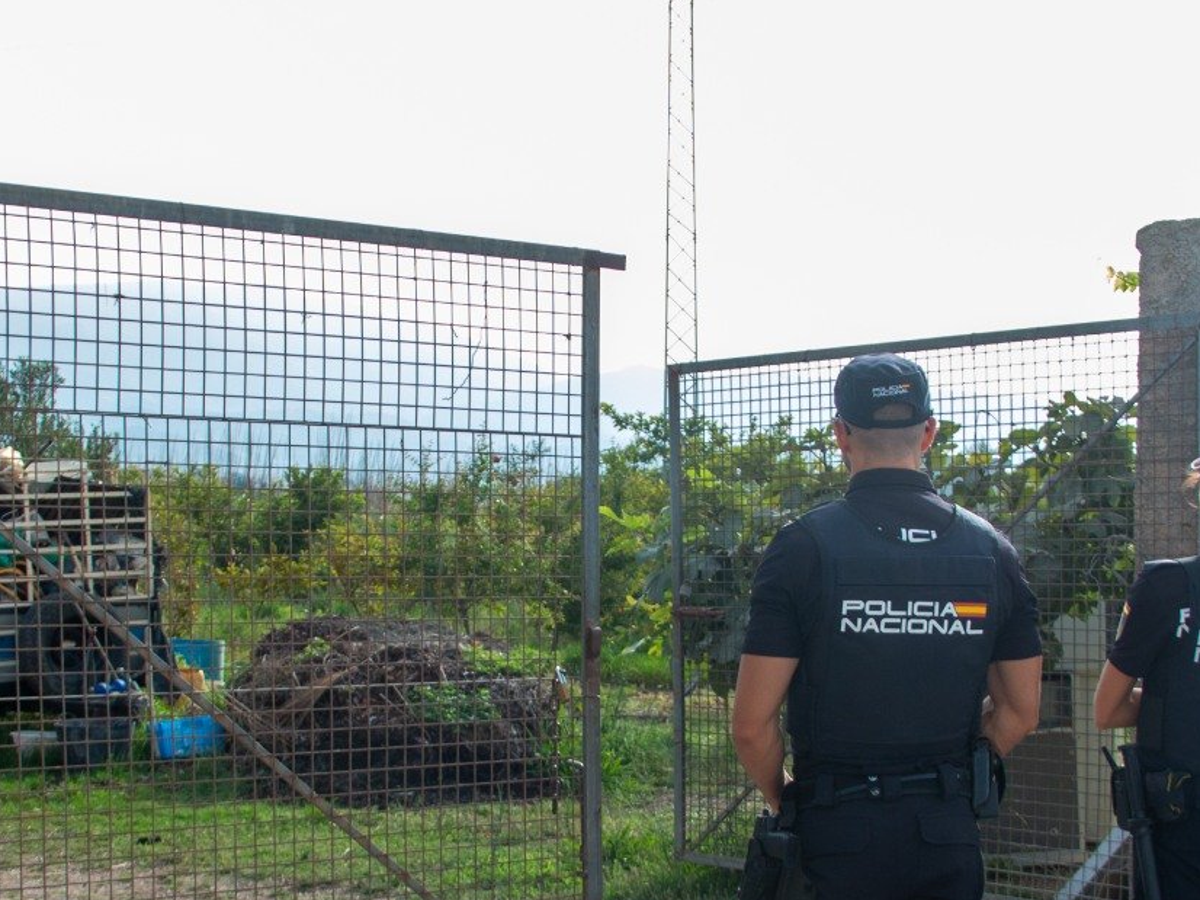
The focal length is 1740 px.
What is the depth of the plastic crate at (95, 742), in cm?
402.7
